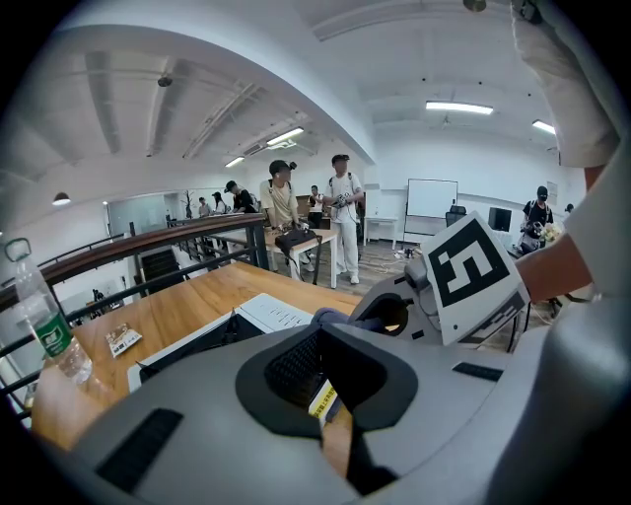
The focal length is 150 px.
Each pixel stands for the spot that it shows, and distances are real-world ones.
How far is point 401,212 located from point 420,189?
735 mm

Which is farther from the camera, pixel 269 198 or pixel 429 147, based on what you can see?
pixel 429 147

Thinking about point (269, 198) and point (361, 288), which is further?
point (361, 288)

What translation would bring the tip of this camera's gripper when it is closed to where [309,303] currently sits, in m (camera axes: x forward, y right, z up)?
(0.333, -0.032, -0.106)

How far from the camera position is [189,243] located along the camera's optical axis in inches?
114.83

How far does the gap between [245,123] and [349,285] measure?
4.62 m

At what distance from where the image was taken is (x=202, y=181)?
447.7 cm

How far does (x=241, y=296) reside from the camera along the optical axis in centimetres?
47.2

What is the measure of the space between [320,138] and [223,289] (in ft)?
16.28

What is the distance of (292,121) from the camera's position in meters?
3.06

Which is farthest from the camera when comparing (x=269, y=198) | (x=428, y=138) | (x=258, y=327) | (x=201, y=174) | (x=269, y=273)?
(x=201, y=174)

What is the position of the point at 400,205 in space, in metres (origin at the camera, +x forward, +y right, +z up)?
(3.457, 2.159, 1.178)

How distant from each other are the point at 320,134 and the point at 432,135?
117.46 inches

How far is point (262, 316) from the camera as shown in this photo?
0.27m

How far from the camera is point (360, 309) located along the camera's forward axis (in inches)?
7.23

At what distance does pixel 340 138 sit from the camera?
6.675 ft

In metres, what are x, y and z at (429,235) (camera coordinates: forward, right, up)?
(3.265, 2.865, 0.411)

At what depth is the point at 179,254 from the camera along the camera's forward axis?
346.6cm

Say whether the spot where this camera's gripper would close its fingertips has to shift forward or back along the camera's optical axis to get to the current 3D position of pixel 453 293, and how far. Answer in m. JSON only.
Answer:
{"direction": "back", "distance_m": 0.030}

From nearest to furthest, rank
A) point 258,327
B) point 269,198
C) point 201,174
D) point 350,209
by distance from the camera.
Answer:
1. point 258,327
2. point 269,198
3. point 350,209
4. point 201,174

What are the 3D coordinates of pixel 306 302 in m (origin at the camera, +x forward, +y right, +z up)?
(0.446, -0.033, -0.158)

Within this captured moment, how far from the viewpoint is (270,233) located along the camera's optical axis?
162.5 cm

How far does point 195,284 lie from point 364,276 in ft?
6.94

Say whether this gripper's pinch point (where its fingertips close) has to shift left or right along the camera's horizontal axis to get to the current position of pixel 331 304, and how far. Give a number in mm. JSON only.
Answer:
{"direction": "right", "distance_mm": 37}

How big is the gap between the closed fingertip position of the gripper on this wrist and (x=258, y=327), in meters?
0.19

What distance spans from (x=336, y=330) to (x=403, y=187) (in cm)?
422.8

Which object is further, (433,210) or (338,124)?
(433,210)
